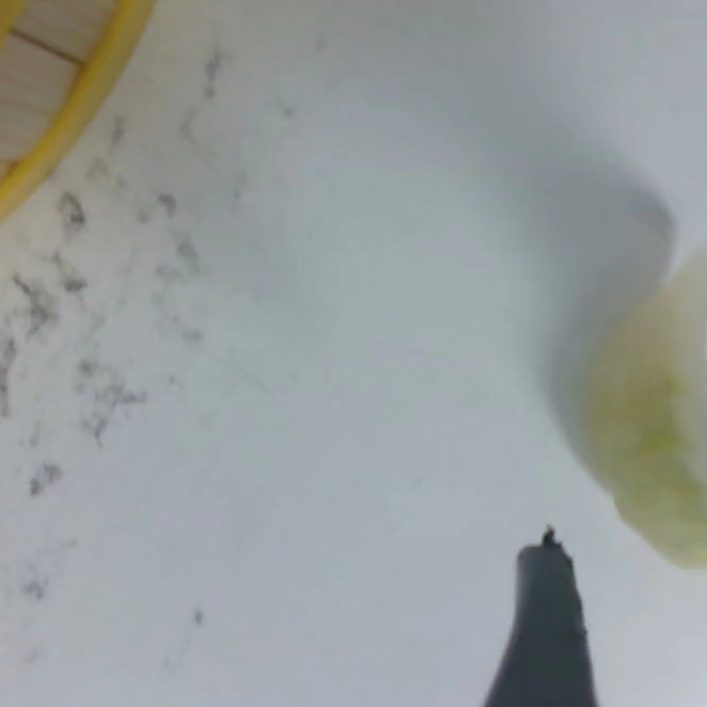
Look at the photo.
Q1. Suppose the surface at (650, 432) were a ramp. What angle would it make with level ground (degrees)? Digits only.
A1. 52

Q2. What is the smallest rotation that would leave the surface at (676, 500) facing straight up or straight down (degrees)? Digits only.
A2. 43

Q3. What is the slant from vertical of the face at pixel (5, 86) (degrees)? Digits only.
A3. 3

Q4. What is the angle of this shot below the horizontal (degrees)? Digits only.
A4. 83

